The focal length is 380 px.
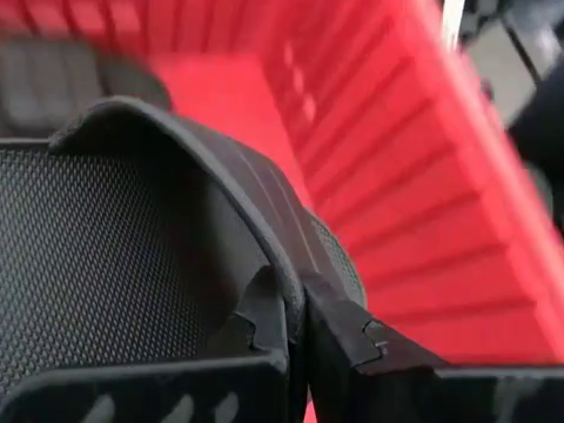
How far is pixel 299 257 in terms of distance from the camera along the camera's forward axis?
3.99 inches

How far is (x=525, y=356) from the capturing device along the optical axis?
22.4 centimetres

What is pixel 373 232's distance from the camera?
327 mm

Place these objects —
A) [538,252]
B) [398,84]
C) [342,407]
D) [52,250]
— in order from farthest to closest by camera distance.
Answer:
[398,84], [538,252], [52,250], [342,407]

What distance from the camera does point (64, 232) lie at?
0.452 ft

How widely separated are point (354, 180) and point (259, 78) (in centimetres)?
17.9

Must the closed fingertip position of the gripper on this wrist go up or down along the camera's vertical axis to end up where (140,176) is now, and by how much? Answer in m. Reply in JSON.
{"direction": "up", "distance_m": 0.035}

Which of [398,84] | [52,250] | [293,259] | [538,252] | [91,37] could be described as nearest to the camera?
[293,259]

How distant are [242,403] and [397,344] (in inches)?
1.48

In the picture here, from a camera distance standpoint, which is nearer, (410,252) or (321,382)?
(321,382)

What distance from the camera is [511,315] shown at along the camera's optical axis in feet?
0.739

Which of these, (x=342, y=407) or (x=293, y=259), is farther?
(x=293, y=259)

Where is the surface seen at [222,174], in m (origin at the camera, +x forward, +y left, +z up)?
(0.096, 0.015, 0.009)

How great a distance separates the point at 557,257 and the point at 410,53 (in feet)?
0.481

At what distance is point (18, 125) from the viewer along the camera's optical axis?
28.5cm

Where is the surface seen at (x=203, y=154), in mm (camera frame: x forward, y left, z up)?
(98, 21, 15)

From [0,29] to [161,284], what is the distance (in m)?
0.287

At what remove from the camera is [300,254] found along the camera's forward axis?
103 mm

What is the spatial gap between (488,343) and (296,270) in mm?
210

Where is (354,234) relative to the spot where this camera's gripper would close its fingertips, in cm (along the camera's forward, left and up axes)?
(24.2, -6.2, -0.1)

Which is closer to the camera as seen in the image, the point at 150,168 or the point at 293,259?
the point at 293,259

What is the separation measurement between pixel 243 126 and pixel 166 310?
298mm

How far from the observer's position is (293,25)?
353 mm

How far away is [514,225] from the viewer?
0.697ft

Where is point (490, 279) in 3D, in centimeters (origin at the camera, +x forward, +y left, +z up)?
(23.2, -12.3, -4.0)

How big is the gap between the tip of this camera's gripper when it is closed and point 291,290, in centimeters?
2.2

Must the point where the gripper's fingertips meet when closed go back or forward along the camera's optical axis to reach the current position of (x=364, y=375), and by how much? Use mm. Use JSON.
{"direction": "back", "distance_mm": 53}
